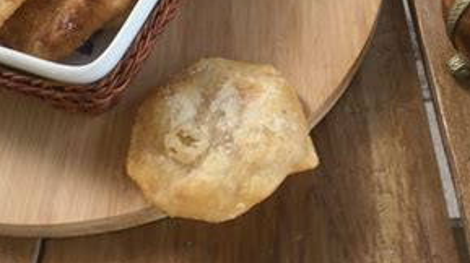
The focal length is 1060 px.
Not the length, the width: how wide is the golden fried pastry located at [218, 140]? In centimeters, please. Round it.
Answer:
About 7 centimetres
